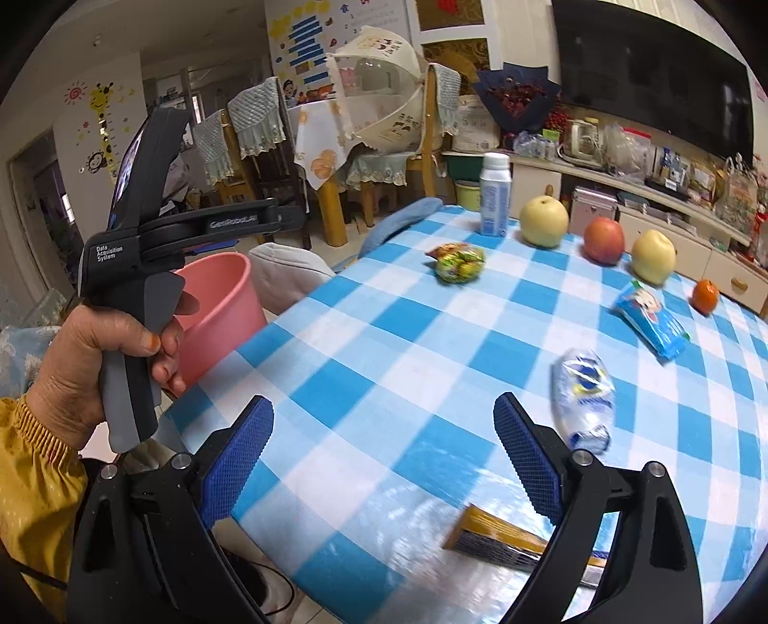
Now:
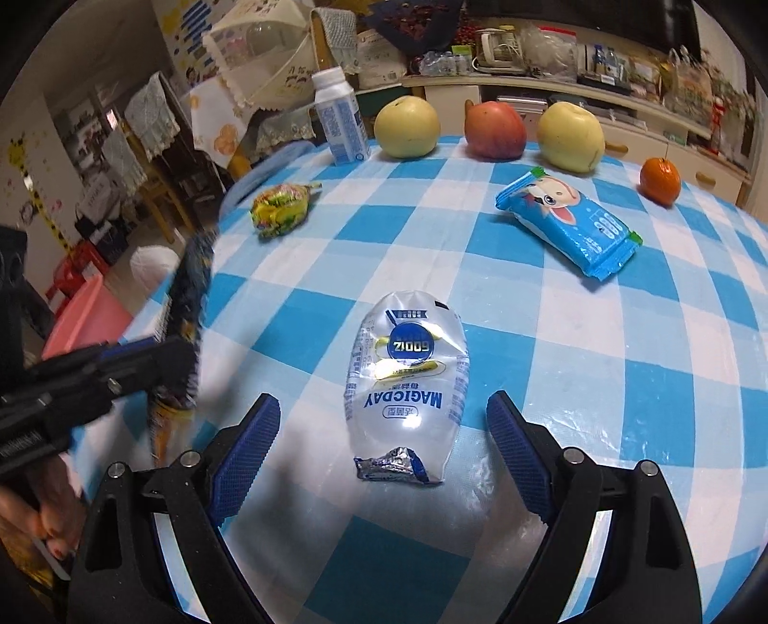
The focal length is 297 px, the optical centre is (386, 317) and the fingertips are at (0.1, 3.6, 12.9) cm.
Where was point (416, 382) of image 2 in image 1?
[598, 397]
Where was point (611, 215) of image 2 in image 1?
[675, 320]
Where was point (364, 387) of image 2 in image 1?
[572, 397]
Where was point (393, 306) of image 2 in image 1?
[579, 355]
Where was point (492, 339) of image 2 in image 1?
[618, 383]
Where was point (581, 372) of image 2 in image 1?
[659, 407]
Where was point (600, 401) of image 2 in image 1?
[668, 424]
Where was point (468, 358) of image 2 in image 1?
[614, 390]
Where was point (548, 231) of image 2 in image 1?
[642, 325]
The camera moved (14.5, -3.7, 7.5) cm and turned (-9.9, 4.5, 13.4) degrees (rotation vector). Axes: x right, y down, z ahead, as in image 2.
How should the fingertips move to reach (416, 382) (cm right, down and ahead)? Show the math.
In image 1: (598, 397)
Lens distortion: too large to triangulate
Depth by eye ~ 12.6 cm
Right of the camera = (x - centre x) * depth / focal length = (416 - 386) * 12.6 / 297 = 1.3 cm
Down from the camera = (y - centre y) * depth / focal length = (382 - 317) * 12.6 / 297 = 2.8 cm
Offset = (right, down, depth) - fingertips = (1.3, 2.8, 12.6) - (0.1, 3.6, 12.9) = (1.2, -0.8, -0.3) cm
Between the fingers? yes
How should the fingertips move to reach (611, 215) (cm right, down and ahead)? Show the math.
In image 1: (675, 320)
Lens distortion: too large to triangulate
Depth by eye ~ 16.0 cm
Right of the camera ~ 16.4 cm
Down from the camera ~ -7.5 cm
Offset = (right, down, depth) - fingertips = (16.4, -7.5, 16.0) - (0.1, 3.6, 12.9) = (16.3, -11.1, 3.1) cm
Between the fingers? no
